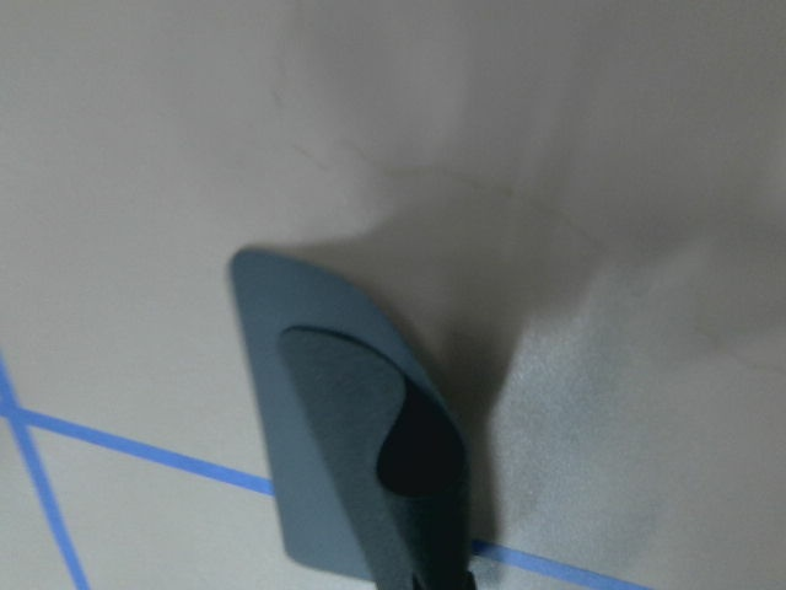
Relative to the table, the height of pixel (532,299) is 0.0 inches.
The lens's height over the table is 5.6 inches.
